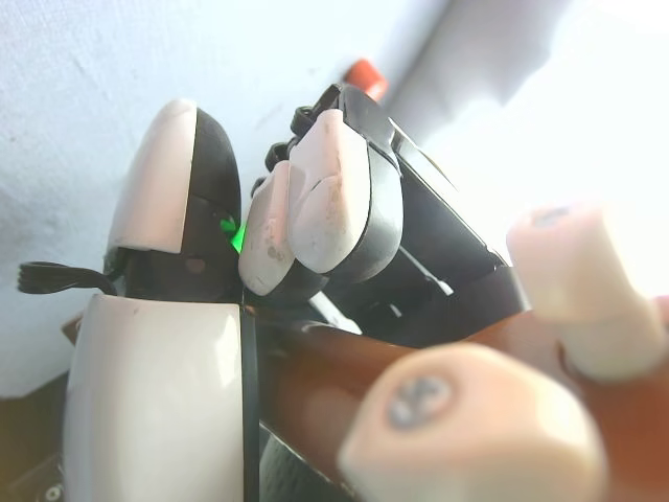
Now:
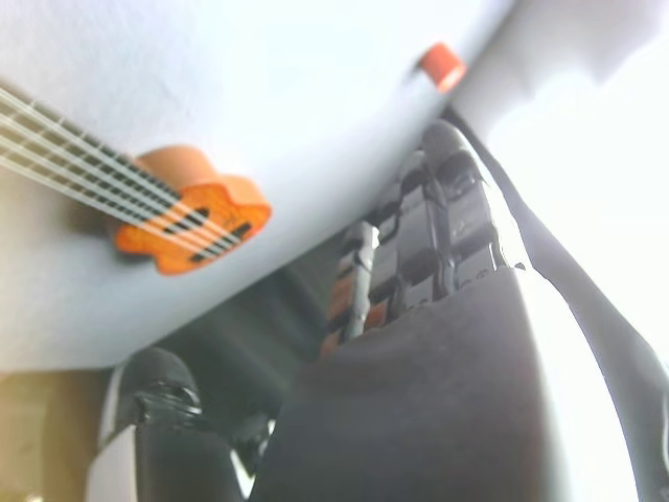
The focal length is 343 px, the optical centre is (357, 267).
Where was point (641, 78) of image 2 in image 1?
[536, 100]
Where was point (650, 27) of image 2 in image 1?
[540, 56]
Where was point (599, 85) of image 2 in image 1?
[503, 106]
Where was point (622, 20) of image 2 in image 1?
[518, 50]
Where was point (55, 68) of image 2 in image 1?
out of view
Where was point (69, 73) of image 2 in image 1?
out of view
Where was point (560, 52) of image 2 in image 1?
[470, 77]
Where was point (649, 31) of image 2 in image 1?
[540, 60]
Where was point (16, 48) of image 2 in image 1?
out of view
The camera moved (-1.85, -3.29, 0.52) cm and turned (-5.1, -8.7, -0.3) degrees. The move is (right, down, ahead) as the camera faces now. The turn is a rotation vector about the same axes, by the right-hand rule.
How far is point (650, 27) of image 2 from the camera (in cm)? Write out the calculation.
Match in image 1: (540, 56)
Lens distortion: too large to triangulate
Estimated depth ≈ 28.5 cm
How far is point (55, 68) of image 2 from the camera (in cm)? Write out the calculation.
Match in image 1: out of view, so can't triangulate
Estimated depth ≈ 14.5 cm
